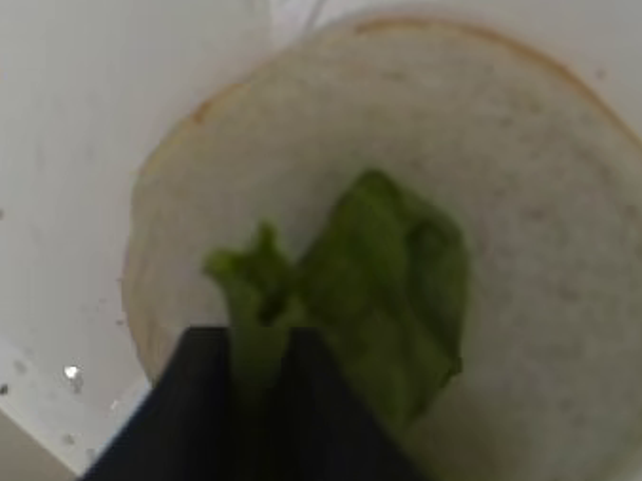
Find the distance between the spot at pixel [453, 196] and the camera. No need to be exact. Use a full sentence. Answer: In this image, the depth of the spot at pixel [453, 196] is roughly 146 millimetres.
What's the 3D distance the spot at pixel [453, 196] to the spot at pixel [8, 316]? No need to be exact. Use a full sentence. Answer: The actual distance between the spot at pixel [453, 196] and the spot at pixel [8, 316] is close to 98 millimetres.
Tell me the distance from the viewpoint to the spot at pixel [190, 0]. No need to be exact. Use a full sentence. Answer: Relative to the camera, the spot at pixel [190, 0] sits at a depth of 156 millimetres.
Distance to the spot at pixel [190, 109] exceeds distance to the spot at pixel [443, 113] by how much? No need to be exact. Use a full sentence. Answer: The front-to-back separation from the spot at pixel [443, 113] back to the spot at pixel [190, 109] is 21 millimetres.
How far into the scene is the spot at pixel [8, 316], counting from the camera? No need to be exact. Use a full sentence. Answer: In this image, the depth of the spot at pixel [8, 316] is roughly 189 millimetres.
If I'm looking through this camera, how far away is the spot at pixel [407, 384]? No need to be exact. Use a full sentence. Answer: The camera sees the spot at pixel [407, 384] at a depth of 139 millimetres.
